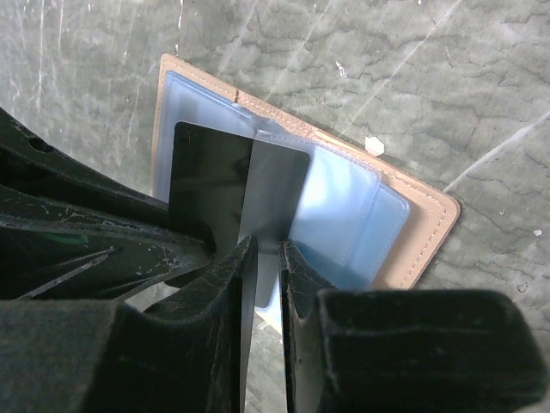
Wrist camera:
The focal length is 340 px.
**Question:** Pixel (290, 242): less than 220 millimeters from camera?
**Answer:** Yes

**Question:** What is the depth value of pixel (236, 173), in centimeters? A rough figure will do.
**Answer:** The camera is 14 centimeters from pixel (236, 173).

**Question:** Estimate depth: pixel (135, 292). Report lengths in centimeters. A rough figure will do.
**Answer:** Approximately 15 centimeters.

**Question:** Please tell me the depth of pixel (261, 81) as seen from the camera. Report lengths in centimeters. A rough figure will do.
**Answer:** 14 centimeters from the camera.

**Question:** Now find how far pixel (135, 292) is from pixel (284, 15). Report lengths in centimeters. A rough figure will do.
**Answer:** Best guess: 13 centimeters.

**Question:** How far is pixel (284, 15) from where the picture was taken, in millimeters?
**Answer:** I'd say 129 millimeters.

